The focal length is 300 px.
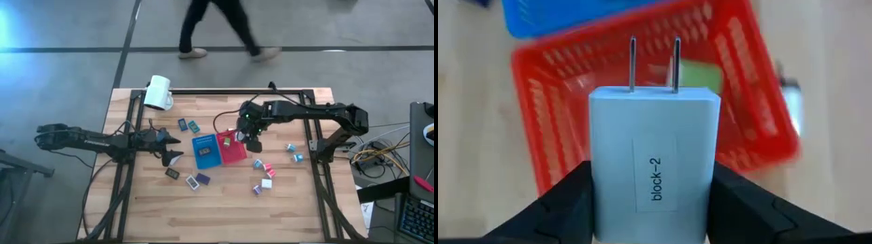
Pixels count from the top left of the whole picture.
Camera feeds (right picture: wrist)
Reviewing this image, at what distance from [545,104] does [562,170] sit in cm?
4.9

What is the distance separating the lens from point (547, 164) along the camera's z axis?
193mm

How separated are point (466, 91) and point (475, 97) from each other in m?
0.011

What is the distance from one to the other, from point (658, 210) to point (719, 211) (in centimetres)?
1.8

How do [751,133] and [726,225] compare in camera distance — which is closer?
[726,225]

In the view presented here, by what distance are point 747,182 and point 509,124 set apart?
0.713 ft

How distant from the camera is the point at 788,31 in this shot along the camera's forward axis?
25.2 cm

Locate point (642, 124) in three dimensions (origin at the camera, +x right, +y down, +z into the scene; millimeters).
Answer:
(-4, 1, 86)

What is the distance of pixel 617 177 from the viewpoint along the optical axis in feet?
0.290

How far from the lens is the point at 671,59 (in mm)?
243

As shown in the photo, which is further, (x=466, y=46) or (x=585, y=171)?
(x=466, y=46)

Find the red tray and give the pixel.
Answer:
(571, 60)

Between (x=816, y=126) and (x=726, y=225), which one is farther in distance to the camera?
(x=816, y=126)

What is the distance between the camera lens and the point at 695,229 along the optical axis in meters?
0.093

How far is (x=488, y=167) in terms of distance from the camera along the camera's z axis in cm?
24.3

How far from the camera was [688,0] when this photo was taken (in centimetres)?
19.7

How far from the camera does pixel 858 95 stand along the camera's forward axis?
0.244 m

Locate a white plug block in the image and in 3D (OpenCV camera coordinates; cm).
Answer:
(652, 167), at (-0.1, 1.3, 8.8)

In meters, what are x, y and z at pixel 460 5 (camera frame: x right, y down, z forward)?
(-0.177, -0.106, 0.261)
